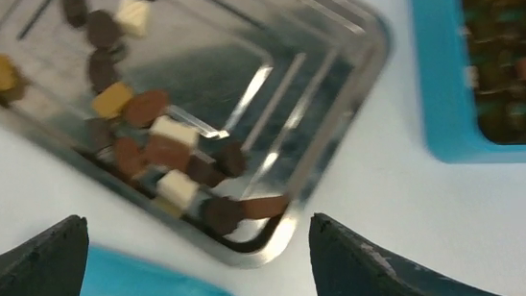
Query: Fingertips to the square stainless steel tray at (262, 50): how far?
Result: The Euclidean distance from the gripper fingertips to the square stainless steel tray at (262, 50) is 25.5 cm.
